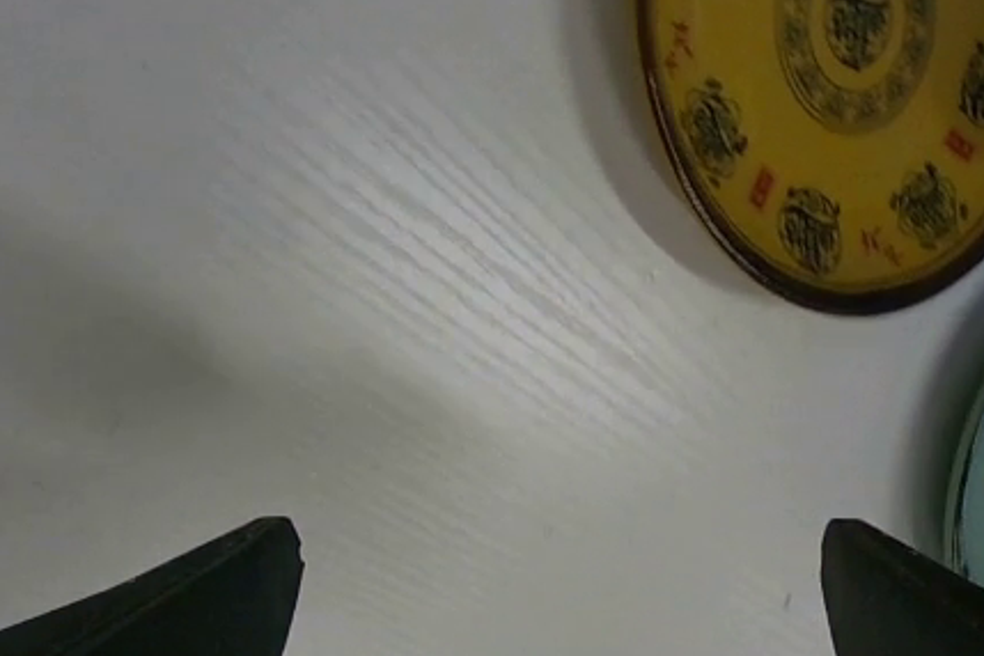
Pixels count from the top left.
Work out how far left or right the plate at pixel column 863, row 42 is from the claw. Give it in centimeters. 7.2 centimeters right
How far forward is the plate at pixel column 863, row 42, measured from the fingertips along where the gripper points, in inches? 5.5 inches
